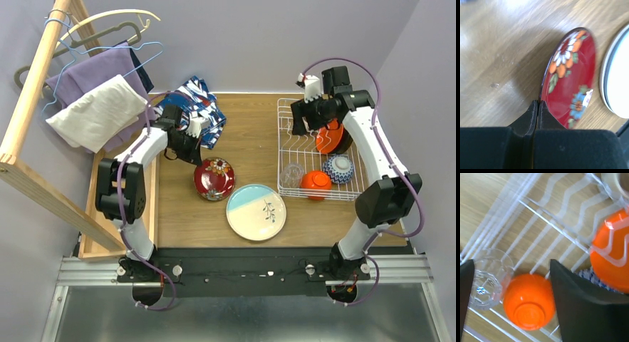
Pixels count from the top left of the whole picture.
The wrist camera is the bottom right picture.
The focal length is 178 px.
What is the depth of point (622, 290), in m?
0.258
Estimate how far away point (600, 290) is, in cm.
8.2
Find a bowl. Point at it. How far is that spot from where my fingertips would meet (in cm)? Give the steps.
Where the fingertips would meet: at (511, 263), depth ≈ 14.9 cm
Bowl: at (529, 304), depth ≈ 30.4 cm
Ahead = object depth - fingertip depth = 30.4 - 14.9 = 15.5 cm
Right of the fingertips ≈ 2.4 cm
Down from the fingertips ≈ 9.2 cm
Straight-line distance = √(ahead² + right² + down²) = √(15.5² + 2.4² + 9.2²) = 18.2 cm
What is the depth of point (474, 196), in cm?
35.2
